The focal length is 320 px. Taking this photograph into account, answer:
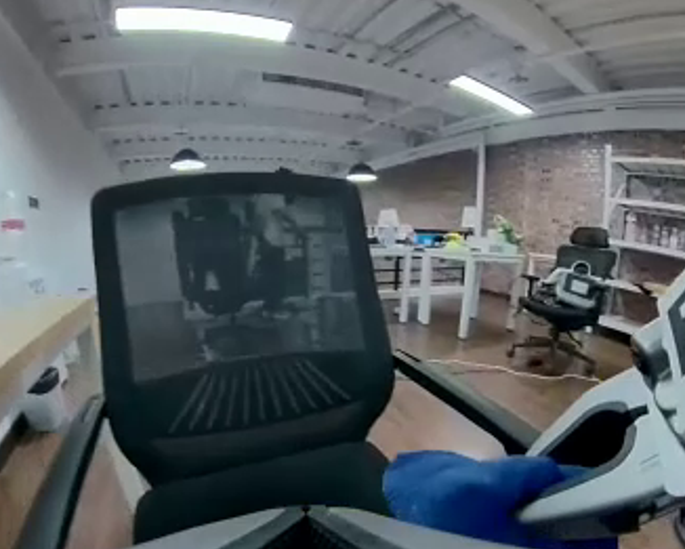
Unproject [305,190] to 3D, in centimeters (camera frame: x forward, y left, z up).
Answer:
(60.8, 6.6, 15.9)

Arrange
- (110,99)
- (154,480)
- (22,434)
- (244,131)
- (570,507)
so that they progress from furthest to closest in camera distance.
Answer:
(244,131)
(110,99)
(22,434)
(154,480)
(570,507)

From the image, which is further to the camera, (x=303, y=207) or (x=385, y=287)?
(x=385, y=287)

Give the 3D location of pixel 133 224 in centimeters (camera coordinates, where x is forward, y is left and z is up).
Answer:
(46.6, 33.5, 9.9)

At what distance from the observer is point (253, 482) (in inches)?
18.36

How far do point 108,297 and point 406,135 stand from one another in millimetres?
5916

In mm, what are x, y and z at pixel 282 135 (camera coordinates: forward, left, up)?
(5194, 923, 2305)

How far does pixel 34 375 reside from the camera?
1.123 feet

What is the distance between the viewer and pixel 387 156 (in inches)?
235.91

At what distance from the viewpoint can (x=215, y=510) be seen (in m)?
0.393

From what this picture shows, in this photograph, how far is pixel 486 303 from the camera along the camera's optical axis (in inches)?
160.69

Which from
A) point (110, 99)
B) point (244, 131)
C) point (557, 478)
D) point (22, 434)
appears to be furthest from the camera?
point (244, 131)

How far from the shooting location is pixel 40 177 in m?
2.112

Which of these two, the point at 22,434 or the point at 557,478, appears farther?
the point at 22,434

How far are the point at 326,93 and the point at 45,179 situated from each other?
3.320m

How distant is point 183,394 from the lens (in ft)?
1.400

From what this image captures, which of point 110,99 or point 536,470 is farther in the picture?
point 110,99

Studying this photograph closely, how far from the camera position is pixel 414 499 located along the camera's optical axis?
186 millimetres

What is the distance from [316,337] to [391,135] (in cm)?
554.1

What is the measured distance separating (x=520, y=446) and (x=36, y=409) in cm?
197.5

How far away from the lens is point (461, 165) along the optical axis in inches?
200.27

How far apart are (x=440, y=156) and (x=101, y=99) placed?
4986mm

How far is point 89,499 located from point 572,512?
140.5 cm
